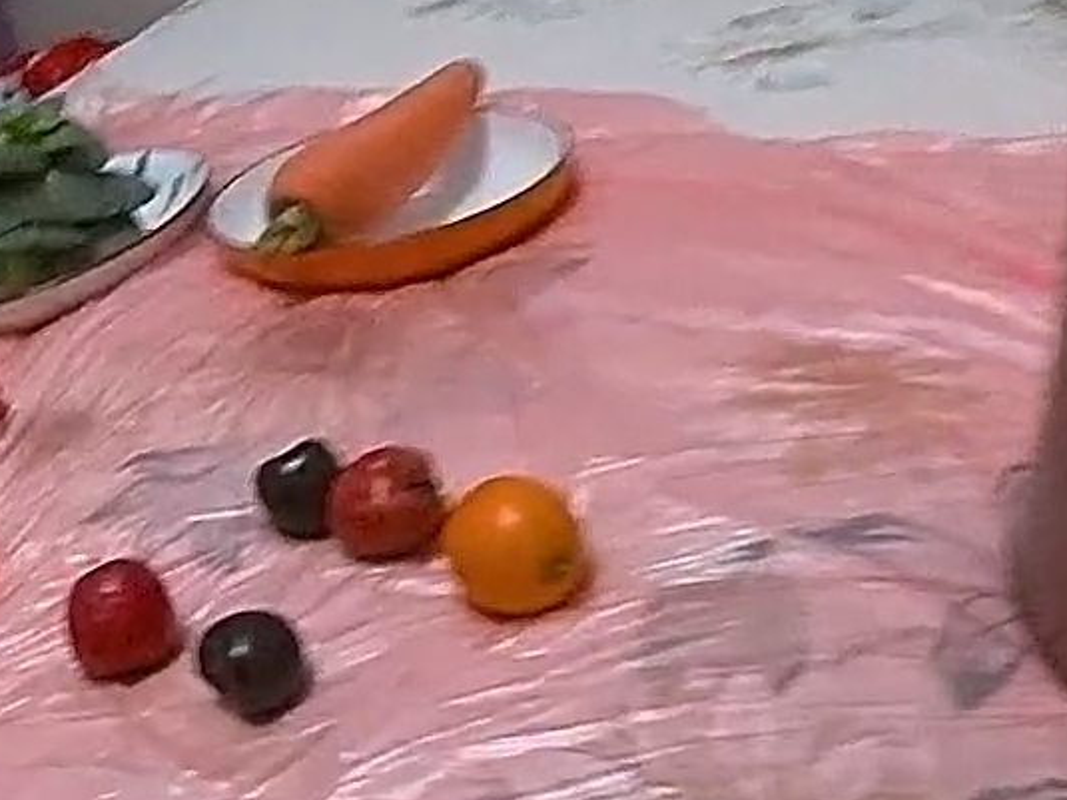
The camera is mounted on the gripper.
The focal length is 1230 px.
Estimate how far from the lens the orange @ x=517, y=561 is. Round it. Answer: It's roughly 0.32 m from the lens.
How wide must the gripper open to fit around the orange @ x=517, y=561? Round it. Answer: About 0.04 m.
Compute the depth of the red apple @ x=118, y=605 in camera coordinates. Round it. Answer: That's 0.33 m.
